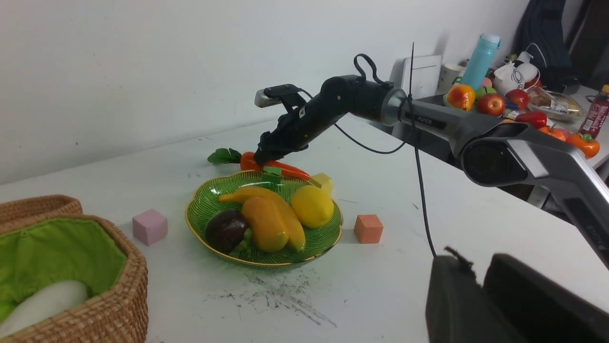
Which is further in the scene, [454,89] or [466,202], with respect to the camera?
[454,89]

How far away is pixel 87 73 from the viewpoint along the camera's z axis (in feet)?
2.431

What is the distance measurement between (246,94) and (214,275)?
0.518 metres

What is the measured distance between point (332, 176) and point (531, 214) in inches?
16.54

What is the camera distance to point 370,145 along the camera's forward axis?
1.072m

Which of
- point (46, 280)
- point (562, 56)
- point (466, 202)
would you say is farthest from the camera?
point (562, 56)

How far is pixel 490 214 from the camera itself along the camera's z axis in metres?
0.871

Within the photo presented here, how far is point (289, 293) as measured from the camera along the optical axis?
599 mm

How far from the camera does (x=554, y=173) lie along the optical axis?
516 millimetres

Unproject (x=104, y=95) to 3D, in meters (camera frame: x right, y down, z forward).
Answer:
(-0.367, -0.146, 0.781)

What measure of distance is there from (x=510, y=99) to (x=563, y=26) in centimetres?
75.4

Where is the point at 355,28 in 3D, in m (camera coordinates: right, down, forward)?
(0.127, -0.392, 1.142)

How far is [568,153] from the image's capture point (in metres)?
0.504

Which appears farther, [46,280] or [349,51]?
[349,51]

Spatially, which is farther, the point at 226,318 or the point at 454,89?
the point at 454,89

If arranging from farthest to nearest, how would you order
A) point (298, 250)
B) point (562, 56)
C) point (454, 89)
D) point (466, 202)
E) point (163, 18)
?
point (562, 56)
point (454, 89)
point (466, 202)
point (163, 18)
point (298, 250)

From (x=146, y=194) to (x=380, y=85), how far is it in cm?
43.4

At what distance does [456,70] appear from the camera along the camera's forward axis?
5.018 feet

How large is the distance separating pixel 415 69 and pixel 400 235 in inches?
32.77

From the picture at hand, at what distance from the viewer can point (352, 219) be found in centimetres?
77.8

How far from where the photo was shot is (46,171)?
2.542 ft

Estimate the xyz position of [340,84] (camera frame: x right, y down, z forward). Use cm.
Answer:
(4.9, -14.1, 65.4)

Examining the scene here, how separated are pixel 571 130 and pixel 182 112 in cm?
124.8
